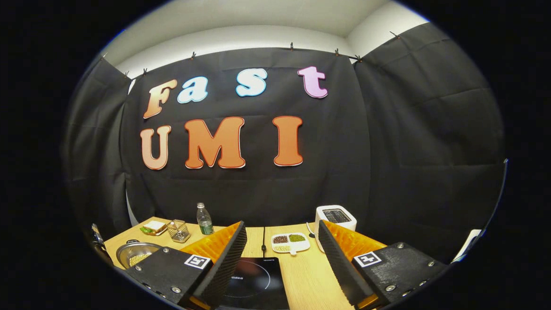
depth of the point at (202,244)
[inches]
3 inches

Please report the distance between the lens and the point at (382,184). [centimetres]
74 centimetres

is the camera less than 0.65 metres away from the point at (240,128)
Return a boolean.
false

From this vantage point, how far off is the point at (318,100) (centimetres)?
89 centimetres

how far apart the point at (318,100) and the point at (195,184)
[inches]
38 inches

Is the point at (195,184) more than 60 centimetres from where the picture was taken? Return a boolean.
true

